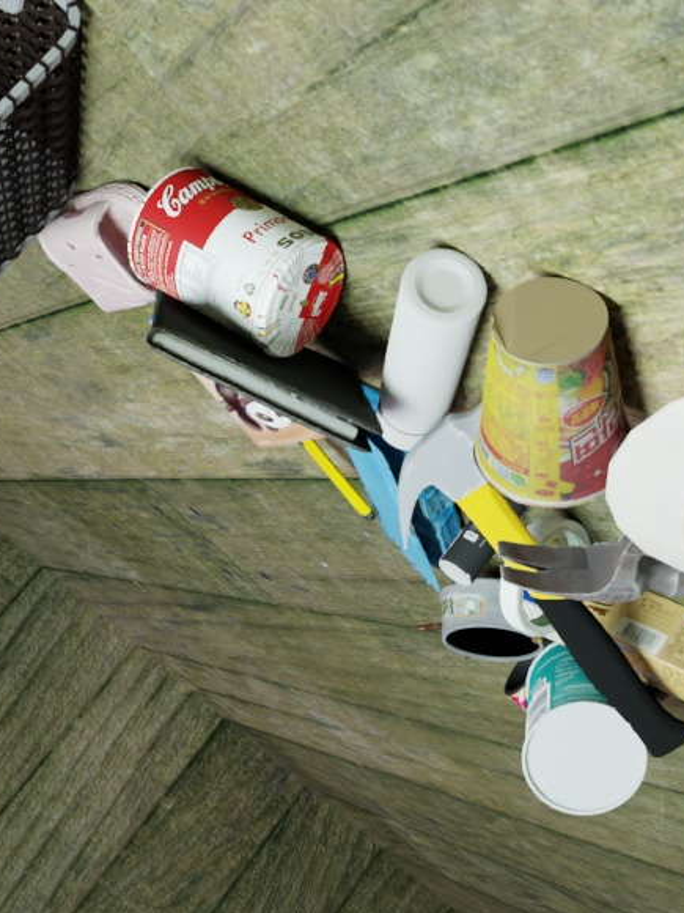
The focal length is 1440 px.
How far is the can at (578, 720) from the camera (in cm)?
121.5
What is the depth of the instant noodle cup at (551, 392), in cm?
86.0
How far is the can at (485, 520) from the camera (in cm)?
113.5
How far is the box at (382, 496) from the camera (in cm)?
121.6
